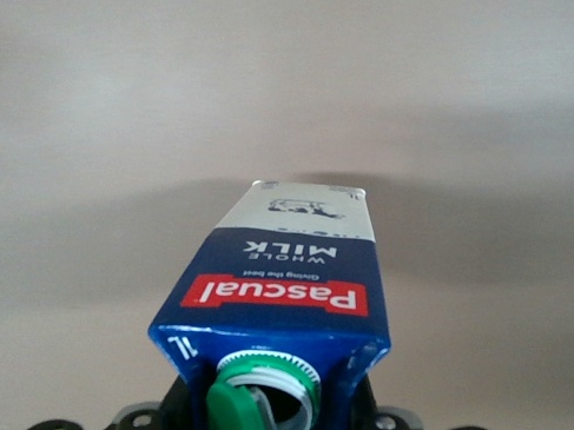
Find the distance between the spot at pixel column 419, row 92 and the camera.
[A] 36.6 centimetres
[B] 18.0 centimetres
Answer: A
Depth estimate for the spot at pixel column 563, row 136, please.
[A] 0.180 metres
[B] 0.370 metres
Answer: B
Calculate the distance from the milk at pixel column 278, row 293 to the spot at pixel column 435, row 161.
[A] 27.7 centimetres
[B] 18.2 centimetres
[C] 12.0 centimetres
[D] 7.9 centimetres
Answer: A
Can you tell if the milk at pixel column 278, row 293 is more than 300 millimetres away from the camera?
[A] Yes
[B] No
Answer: B
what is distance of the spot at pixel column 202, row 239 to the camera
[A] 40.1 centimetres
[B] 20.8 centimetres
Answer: A
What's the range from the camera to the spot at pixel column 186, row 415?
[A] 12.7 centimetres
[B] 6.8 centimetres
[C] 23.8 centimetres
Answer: A
